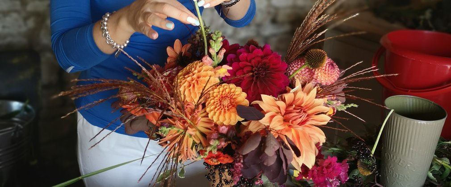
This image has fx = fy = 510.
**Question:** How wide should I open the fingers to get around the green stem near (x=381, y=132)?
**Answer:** 0.2 inches

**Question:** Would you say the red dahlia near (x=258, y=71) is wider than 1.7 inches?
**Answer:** yes

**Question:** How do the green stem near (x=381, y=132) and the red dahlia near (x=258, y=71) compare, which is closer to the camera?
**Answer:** the red dahlia

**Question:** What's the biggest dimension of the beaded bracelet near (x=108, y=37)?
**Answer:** 2.8 inches

